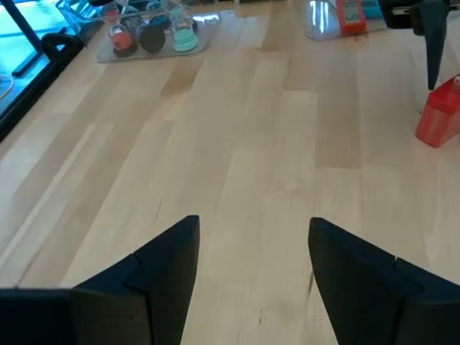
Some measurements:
The lateral and vertical move bringing the gripper in line with the red block near x=452, y=101 is 19.7 cm right and 2.4 cm up.
Along the gripper's pointing direction, the red block near x=452, y=101 lies ahead of the fingertips by 19.0 cm.
